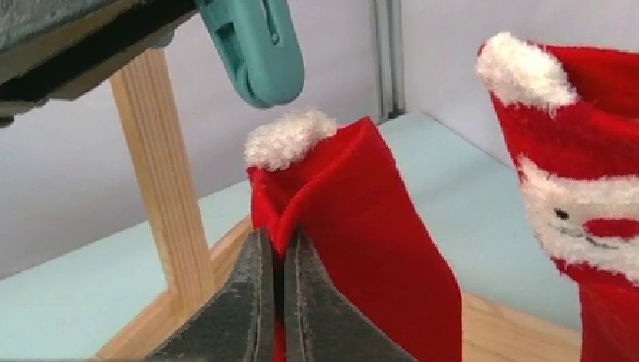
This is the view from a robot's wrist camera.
In this image, the depth of the surface at (546, 260) is roughly 25.4 in.
The surface at (389, 26) and the surface at (454, 349) are 28.7 in apart.
Of the surface at (191, 32) and the surface at (454, 349), the one nearer the lens is the surface at (454, 349).
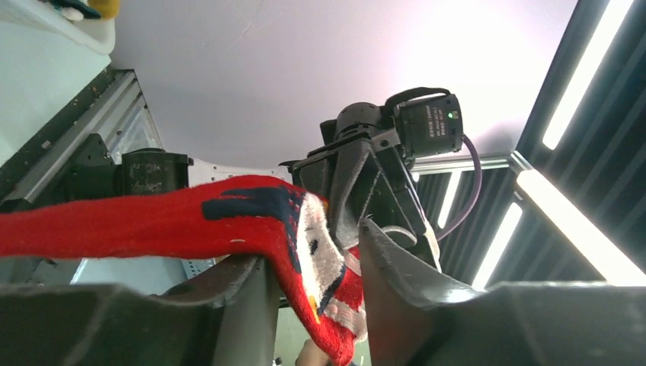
In this image, the depth of the surface at (215, 110) is roughly 28.7 in.
The surface at (535, 131) and the surface at (71, 79) are 101.9 in apart.
Of the surface at (535, 131) and the surface at (11, 263), the one nearer the lens is the surface at (11, 263).
